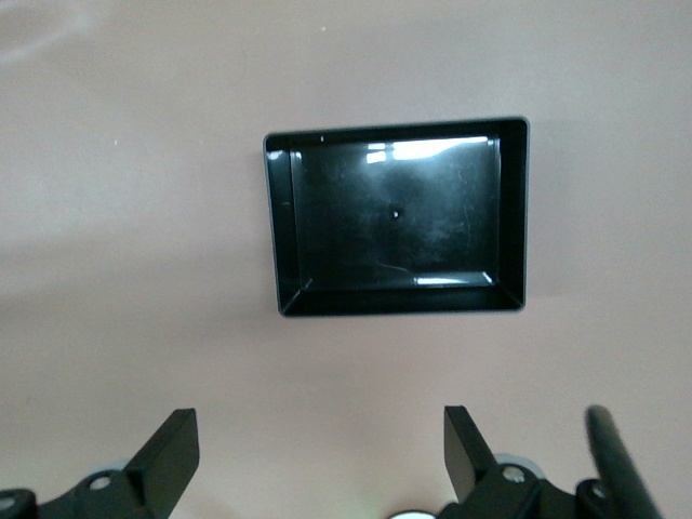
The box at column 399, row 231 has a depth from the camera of 63 cm.
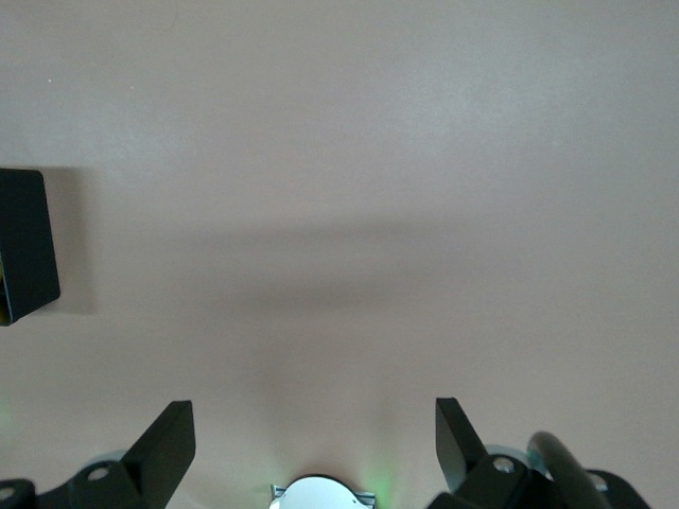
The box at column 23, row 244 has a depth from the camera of 63 cm.
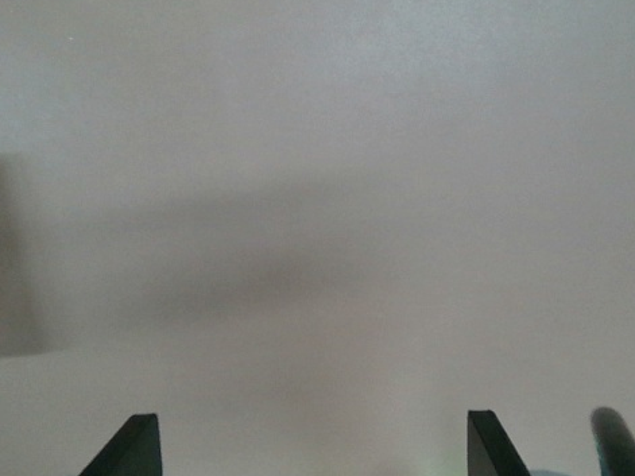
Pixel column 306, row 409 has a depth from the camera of 70 cm.
